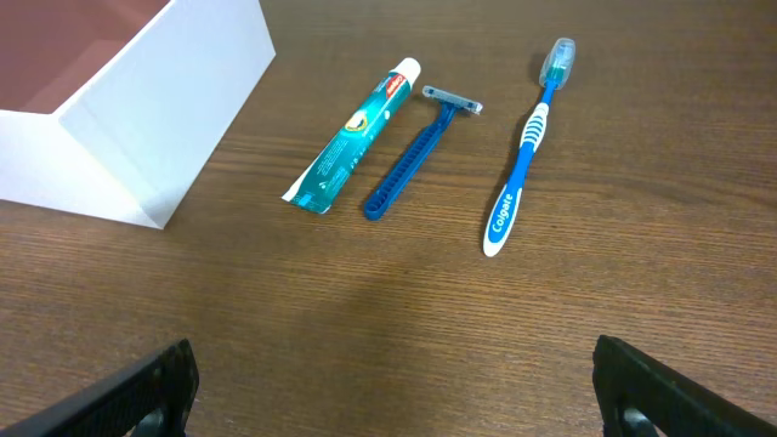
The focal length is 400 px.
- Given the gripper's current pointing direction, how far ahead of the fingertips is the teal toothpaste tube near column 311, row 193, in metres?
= 0.159
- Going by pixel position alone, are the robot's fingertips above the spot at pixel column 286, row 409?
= yes
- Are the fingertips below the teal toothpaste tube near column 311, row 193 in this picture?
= yes
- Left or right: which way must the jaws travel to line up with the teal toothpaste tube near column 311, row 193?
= left
